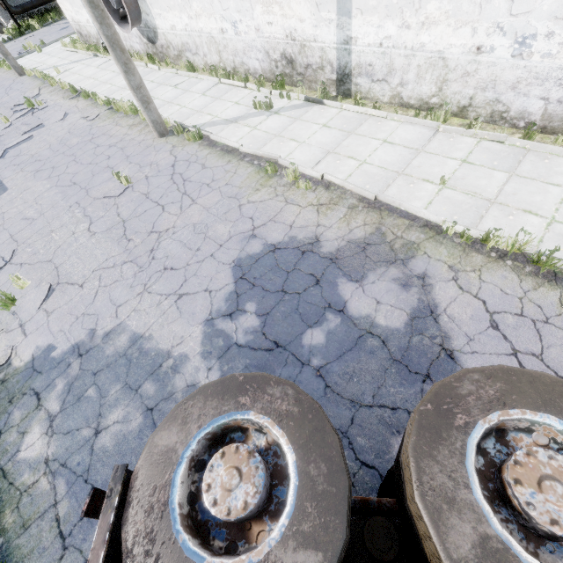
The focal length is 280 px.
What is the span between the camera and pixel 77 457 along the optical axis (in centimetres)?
437

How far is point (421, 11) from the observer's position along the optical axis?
6504 millimetres

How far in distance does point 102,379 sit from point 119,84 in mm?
15215

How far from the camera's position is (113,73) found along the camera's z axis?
14930 mm

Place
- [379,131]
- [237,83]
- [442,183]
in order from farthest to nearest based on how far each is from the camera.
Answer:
[237,83] > [379,131] > [442,183]

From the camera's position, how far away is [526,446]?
62.6 inches

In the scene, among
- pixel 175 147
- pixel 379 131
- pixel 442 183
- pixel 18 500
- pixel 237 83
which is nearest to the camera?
pixel 18 500

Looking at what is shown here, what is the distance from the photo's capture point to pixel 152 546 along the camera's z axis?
142cm

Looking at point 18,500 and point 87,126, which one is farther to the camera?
point 87,126

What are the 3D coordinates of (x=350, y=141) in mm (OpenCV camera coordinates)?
(1907, -3875, 7773)

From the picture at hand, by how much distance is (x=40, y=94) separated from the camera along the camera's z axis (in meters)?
15.1

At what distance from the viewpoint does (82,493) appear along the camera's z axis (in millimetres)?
4082

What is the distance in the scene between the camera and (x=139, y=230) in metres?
7.21

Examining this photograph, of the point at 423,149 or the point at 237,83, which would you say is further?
the point at 237,83

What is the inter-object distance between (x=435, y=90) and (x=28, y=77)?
2342cm

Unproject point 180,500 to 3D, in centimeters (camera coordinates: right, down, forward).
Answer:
(-56, 123, 157)

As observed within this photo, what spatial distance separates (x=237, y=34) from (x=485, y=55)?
8371mm

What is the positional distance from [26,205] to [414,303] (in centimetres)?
1145

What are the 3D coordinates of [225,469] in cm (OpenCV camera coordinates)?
(-32, 107, 160)

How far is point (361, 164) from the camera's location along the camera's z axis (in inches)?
280

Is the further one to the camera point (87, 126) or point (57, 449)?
point (87, 126)

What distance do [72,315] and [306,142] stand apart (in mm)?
7343

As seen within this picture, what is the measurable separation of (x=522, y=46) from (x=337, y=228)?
17.5ft
